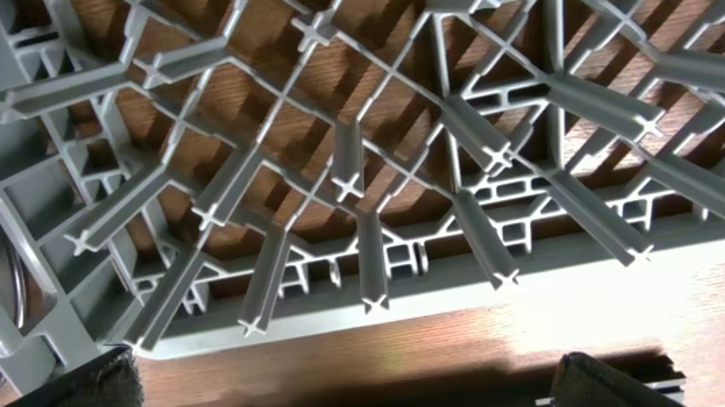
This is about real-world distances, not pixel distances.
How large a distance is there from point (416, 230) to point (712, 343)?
0.780 ft

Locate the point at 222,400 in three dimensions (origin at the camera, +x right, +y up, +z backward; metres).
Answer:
(-0.107, -0.152, -0.333)

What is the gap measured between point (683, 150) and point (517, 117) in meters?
0.101

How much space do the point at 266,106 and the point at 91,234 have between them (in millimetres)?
109

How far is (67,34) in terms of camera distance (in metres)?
0.206

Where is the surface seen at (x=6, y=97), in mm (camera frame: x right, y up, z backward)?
(-119, 36, -144)

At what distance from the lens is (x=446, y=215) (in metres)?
0.253

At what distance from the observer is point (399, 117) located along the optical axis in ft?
0.795

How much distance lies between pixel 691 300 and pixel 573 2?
0.217 m

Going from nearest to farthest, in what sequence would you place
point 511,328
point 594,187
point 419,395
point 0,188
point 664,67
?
point 0,188 → point 664,67 → point 594,187 → point 511,328 → point 419,395

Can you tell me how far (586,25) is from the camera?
22.5cm

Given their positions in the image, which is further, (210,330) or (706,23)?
(210,330)

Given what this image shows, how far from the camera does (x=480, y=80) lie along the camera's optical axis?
229 millimetres

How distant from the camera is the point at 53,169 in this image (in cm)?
23.1

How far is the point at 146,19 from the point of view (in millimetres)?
203

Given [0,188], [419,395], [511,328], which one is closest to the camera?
[0,188]

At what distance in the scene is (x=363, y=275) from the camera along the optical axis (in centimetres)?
19.3

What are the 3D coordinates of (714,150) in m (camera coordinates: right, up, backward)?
(0.199, 0.030, -0.255)

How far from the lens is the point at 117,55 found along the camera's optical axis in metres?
0.224

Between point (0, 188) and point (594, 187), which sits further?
point (594, 187)

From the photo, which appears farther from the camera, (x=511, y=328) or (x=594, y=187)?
(x=511, y=328)

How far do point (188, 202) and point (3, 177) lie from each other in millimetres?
90

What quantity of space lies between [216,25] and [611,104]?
0.183m
